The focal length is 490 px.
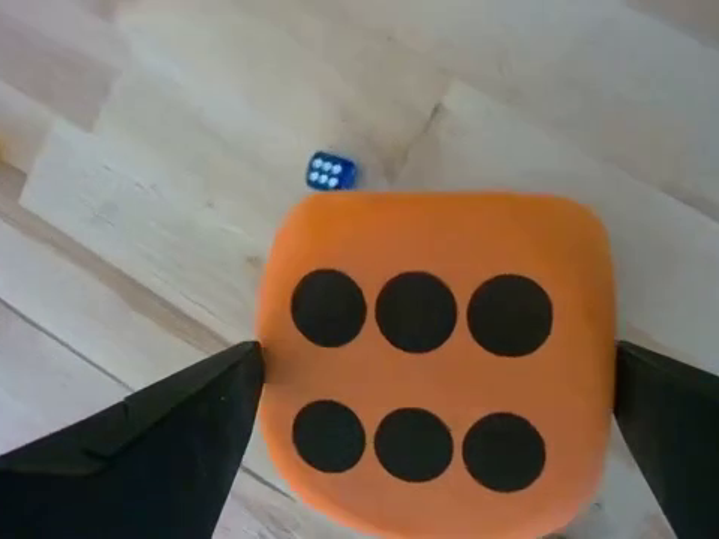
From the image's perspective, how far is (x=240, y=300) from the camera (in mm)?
198

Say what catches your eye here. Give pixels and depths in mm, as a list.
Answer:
- orange-red die [430,246]: 99 mm

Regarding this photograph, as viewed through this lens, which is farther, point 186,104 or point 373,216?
point 186,104

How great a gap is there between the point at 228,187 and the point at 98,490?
15.0cm

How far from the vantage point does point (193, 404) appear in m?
0.079

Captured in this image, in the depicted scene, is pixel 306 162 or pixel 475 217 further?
pixel 306 162

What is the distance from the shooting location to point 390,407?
0.104 meters

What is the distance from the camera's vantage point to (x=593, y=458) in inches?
3.80

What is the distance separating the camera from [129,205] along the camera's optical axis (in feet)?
0.680

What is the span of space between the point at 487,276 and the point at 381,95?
0.342ft

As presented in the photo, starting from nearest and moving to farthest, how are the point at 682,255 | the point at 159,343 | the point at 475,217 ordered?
the point at 475,217
the point at 682,255
the point at 159,343

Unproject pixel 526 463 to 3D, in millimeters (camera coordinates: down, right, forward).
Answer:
(40, 35, 98)

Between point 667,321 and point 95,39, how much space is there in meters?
0.245

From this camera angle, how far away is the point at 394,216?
0.333 feet

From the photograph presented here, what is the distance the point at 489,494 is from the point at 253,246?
0.130 metres

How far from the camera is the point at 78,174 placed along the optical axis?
8.35 inches

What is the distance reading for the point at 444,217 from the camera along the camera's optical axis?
99 millimetres

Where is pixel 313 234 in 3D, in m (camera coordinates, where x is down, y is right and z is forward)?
(-0.008, -0.010, 0.105)
